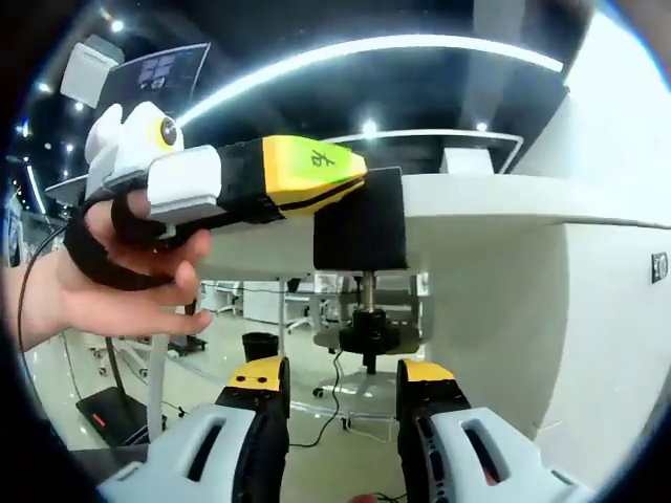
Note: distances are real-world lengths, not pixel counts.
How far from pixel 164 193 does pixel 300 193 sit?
5.8cm

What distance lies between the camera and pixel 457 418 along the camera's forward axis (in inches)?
1.92

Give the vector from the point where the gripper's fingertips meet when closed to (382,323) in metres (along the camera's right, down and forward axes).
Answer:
(0.010, -0.013, -0.001)

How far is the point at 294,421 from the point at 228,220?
1.081m

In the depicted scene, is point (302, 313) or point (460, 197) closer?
point (460, 197)

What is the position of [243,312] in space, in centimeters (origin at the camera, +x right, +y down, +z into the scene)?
(-144.4, 84.4, 279.0)

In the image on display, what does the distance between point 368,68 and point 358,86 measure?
0.317 meters

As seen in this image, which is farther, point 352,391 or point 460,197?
point 352,391

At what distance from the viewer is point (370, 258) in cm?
11.0

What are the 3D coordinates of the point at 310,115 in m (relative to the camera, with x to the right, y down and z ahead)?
(-0.506, -1.947, 2.676)

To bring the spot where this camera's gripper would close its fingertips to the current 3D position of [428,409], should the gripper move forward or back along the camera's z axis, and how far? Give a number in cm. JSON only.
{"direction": "back", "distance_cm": 6.9}

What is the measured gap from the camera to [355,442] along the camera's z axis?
2.155ft

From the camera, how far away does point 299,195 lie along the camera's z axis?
0.297ft

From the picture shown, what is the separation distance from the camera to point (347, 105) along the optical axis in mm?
2500

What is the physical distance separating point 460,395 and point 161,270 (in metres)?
0.166

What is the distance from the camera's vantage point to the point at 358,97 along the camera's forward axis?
236.2 cm

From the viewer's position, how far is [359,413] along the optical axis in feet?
2.821

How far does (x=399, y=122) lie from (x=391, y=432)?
3456 mm

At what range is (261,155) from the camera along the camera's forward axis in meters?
0.078

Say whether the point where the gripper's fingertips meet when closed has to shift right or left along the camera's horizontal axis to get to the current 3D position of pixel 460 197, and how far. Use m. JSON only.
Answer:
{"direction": "right", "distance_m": 0.050}

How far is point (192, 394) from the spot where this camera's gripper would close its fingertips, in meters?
1.350

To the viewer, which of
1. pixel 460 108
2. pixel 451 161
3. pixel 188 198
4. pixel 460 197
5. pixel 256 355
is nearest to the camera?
pixel 188 198

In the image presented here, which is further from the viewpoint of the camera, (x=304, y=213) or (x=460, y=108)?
(x=460, y=108)

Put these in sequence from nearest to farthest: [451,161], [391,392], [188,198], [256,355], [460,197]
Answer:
[188,198] < [460,197] < [391,392] < [256,355] < [451,161]

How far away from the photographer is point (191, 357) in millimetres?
1297

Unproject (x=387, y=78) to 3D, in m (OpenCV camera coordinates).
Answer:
(0.489, -2.094, 2.001)

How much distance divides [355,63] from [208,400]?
320.9 cm
